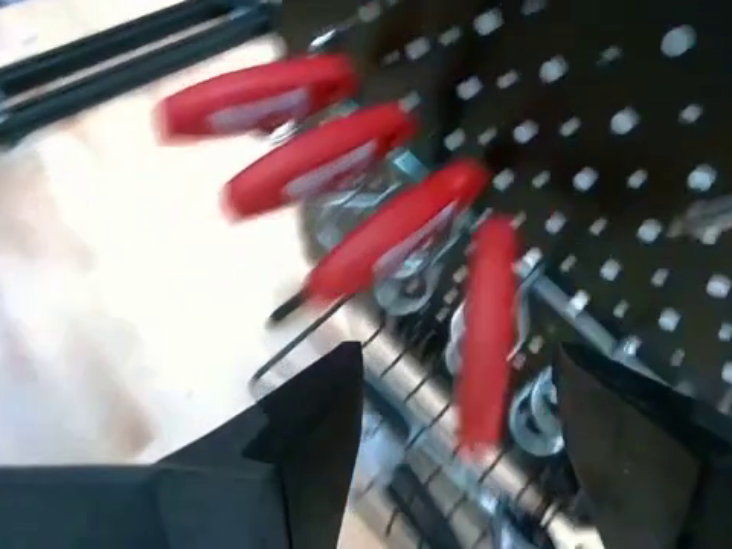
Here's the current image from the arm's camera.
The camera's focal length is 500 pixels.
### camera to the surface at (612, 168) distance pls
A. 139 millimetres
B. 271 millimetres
A.

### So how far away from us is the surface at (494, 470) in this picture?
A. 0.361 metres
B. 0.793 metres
A.

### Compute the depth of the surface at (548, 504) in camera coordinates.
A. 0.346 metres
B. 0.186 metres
A.

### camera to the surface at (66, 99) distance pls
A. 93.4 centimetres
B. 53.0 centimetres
B.

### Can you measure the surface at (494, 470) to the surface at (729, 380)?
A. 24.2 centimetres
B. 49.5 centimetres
A.

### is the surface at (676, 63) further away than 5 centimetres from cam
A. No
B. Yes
B.

